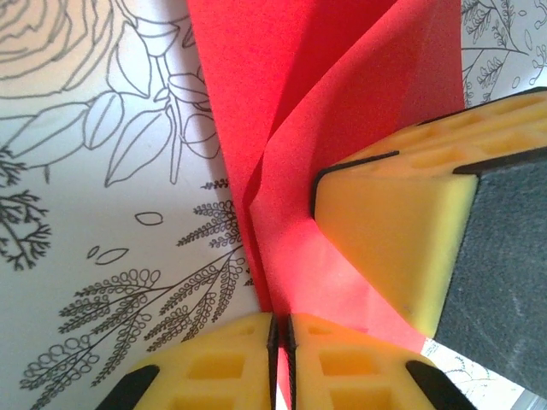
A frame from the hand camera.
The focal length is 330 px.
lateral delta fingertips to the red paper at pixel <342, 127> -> 0.6 in right, roughly.
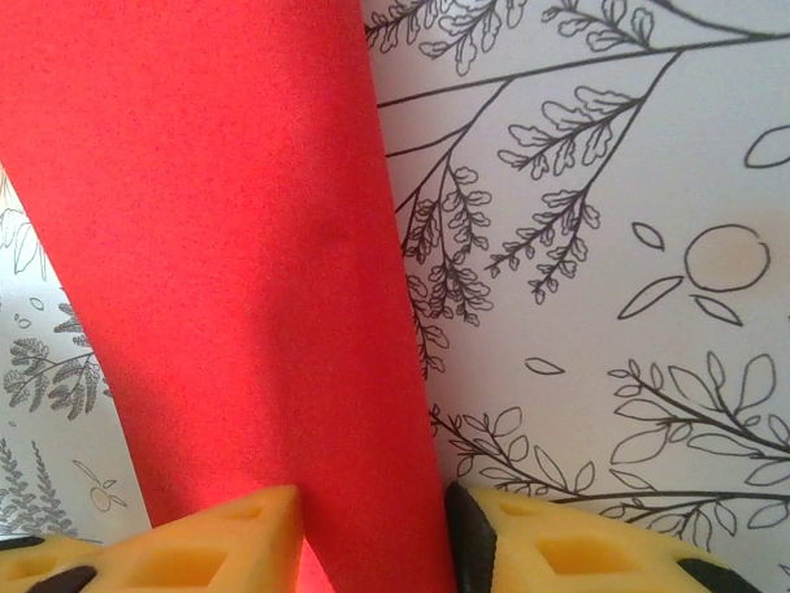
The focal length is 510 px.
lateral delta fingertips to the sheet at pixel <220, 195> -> 1.1 in left, roughly.
